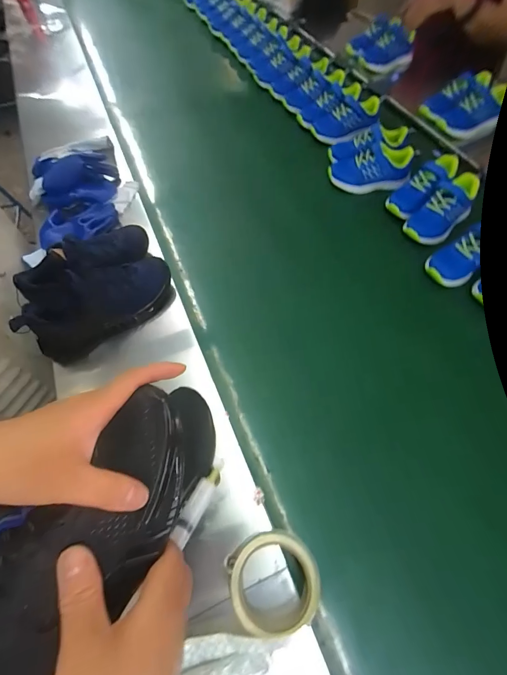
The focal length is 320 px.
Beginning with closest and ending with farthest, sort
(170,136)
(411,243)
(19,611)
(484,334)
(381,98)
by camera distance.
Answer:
(19,611), (484,334), (411,243), (381,98), (170,136)

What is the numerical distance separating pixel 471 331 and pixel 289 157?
62.8cm

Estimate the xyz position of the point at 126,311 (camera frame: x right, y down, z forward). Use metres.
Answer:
(-0.215, -0.044, 0.548)

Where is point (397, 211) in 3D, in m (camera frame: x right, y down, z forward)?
(0.317, -0.279, 0.713)

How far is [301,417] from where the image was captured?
82.6 centimetres

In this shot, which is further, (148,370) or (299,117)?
(299,117)

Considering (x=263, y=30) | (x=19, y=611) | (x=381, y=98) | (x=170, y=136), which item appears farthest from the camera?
(x=263, y=30)

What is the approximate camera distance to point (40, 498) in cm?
19.3

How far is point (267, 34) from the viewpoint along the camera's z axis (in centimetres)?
106.5

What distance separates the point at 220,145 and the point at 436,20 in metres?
0.733

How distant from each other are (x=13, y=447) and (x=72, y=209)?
68.9 cm

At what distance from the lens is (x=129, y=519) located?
0.708ft

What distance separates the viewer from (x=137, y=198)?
75.6cm

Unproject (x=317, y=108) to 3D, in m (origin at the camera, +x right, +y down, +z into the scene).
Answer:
(0.175, -0.624, 0.882)

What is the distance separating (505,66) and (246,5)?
3.062 ft

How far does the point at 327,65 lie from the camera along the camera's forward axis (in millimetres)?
961

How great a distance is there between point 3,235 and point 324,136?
78.4 cm

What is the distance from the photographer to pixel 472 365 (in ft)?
2.037

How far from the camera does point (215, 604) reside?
0.390 m

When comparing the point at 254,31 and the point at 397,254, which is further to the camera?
the point at 254,31

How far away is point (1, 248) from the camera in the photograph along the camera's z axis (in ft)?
1.991

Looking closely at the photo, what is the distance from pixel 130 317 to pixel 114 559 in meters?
0.421

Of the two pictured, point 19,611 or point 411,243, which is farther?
point 411,243
